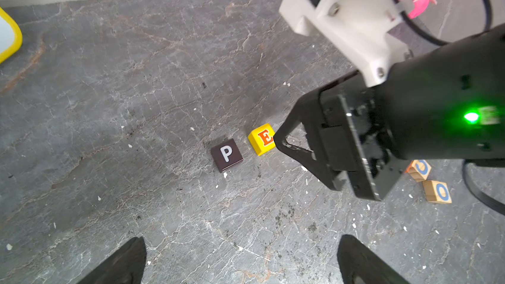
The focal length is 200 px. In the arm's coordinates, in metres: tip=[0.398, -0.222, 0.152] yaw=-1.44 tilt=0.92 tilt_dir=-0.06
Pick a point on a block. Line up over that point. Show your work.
Block: pixel (261, 139)
Going straight down, the gripper lands at: (212, 242)
Error right in the image ≈ 0.053 m
Error up in the image ≈ 0.109 m
Image right, in the arm's axes = (cos(yaw), sin(yaw)) = (cos(-1.44), sin(-1.44)) = (0.130, -0.991)
Image up, in the arm's axes = (-sin(yaw), cos(yaw)) = (0.991, 0.130)
Move = error right * image right + error up * image up = 0.053 * (0.130, -0.991) + 0.109 * (0.991, 0.130) = (0.115, -0.038) m
Target = tip + move = (0.398, -0.222) + (0.115, -0.038) = (0.513, -0.260) m
Length of the move = sqrt(0.115^2 + (-0.038)^2) = 0.121 m
Already lined up (within 0.02 m)? 0.121 >= 0.02, so no
